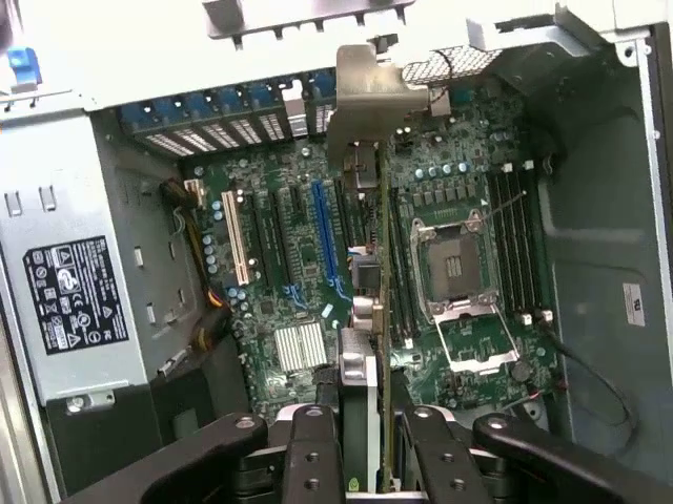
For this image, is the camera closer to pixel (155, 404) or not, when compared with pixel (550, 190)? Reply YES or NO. YES
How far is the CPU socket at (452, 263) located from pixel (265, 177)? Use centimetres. 19.4 centimeters
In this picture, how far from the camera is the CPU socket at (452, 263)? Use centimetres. 39.6 centimeters
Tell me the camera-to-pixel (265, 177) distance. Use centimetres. 38.6 centimeters
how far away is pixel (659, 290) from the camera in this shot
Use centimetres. 26.7 centimeters
